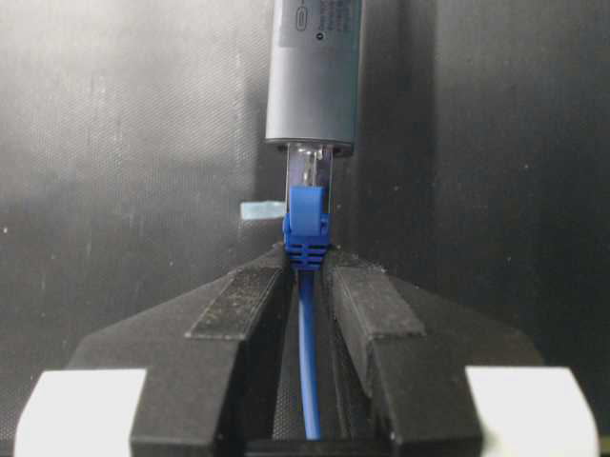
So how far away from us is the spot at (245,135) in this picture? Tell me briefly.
Around 22.5 centimetres.
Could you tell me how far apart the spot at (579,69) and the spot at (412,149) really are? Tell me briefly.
It comes to 6.8 centimetres.
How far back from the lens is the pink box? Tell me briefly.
I don't see any pink box in this image.
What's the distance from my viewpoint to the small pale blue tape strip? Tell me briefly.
22.1 centimetres.
